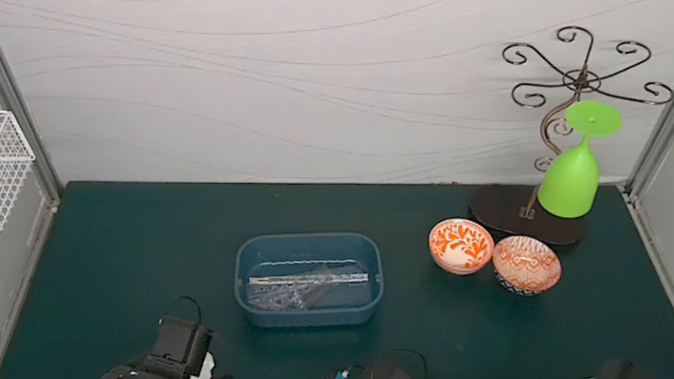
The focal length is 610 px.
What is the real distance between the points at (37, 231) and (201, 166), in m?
0.35
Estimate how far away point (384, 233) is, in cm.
108.9
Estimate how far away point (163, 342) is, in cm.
70.9
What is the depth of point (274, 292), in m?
1.06
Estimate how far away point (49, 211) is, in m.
1.26
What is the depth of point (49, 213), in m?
1.26
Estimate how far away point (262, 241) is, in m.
1.06
